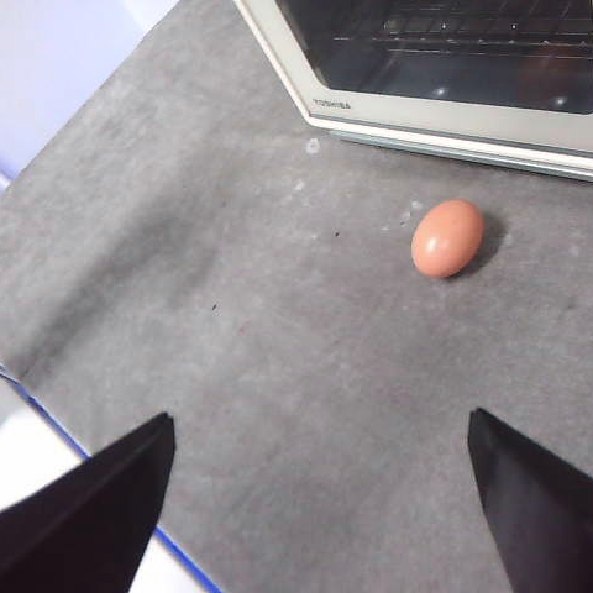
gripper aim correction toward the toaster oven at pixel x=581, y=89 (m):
right by 0.144, then up by 0.066
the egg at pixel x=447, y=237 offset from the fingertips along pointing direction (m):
0.250
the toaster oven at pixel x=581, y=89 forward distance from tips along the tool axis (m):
0.228
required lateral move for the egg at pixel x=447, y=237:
right
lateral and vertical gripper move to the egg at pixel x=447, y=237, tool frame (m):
right by 0.083, then down by 0.025
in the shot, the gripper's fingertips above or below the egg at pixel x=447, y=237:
below
